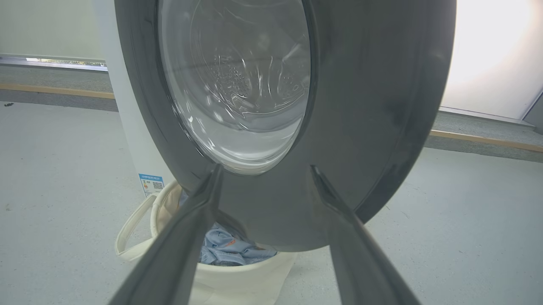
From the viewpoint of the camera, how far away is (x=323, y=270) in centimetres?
54.7

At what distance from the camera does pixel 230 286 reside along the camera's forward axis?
0.364 m

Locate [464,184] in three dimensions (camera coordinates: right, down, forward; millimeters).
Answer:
(922, 168, 954)

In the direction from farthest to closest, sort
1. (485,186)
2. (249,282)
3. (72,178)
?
1. (485,186)
2. (72,178)
3. (249,282)

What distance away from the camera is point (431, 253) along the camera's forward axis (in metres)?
0.626

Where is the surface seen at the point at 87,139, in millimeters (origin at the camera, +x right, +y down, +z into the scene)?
(-830, -43, 935)

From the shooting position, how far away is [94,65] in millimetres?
1193

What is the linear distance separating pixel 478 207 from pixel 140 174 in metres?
1.249

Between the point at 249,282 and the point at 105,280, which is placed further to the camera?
the point at 105,280

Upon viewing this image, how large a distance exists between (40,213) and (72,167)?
232mm

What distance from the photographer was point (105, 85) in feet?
3.855

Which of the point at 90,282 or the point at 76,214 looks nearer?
the point at 90,282

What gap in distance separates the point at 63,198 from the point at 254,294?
2.248ft

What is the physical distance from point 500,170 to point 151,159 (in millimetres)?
1683

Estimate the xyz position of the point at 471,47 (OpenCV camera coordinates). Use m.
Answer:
(1.251, -0.628, 1.224)

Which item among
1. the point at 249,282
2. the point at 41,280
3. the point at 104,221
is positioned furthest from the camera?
the point at 104,221

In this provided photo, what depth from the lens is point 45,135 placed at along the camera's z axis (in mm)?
925

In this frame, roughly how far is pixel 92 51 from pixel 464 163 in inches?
87.02

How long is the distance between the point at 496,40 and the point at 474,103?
0.413 metres

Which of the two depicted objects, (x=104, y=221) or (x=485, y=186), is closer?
(x=104, y=221)

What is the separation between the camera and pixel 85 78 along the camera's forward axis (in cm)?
117.7

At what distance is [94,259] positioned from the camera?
500mm

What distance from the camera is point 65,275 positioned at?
0.461m
